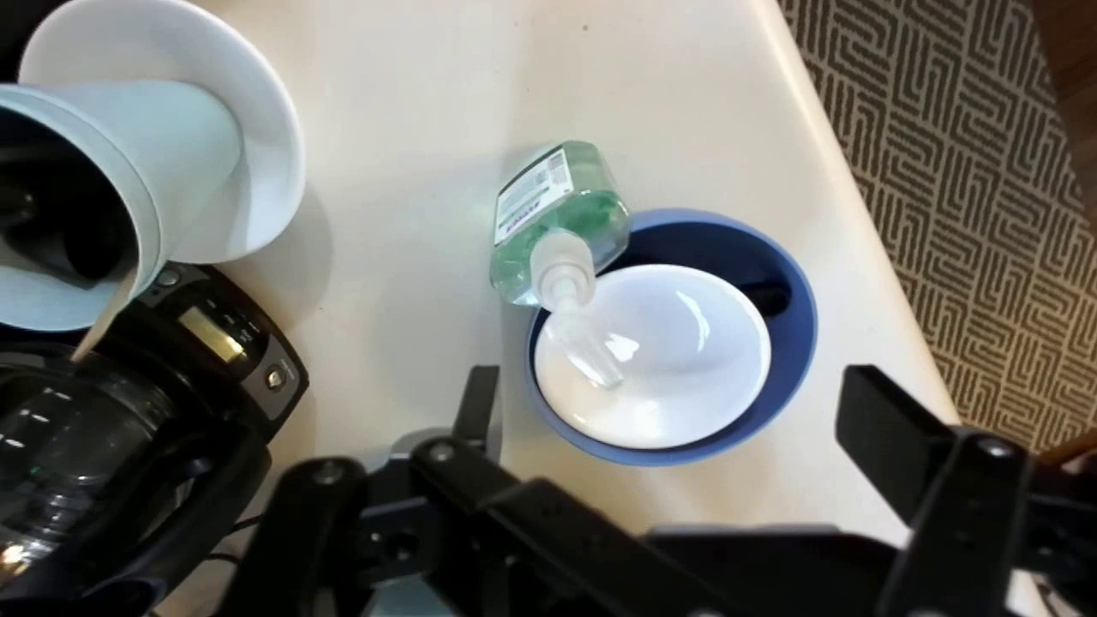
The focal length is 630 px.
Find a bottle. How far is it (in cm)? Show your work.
Position in the image: (561, 215)
Endpoints: (492, 260), (607, 265)
Size in pixels = sqrt((607 - 492)^2 + (265 - 260)^2) = 115 px
Real size ≈ 5.4 cm
Distance from the camera = focal length * real size / size in pixels = 630 * 5.4 / 115 = 29.6 cm
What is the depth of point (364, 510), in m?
0.11
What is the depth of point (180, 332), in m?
0.36
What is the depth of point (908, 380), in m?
0.46
